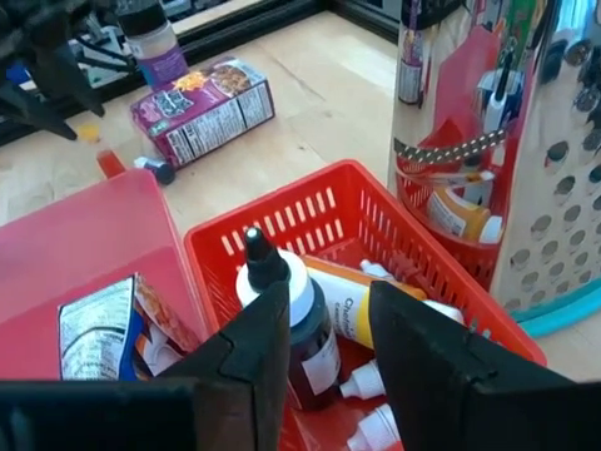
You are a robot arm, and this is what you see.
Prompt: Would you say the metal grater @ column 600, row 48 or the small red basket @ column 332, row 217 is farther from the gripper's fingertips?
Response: small red basket

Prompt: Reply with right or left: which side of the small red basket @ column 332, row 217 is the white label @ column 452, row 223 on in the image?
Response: right

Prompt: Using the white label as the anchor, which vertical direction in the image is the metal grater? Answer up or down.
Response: up

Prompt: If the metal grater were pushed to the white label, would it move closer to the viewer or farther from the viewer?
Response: farther

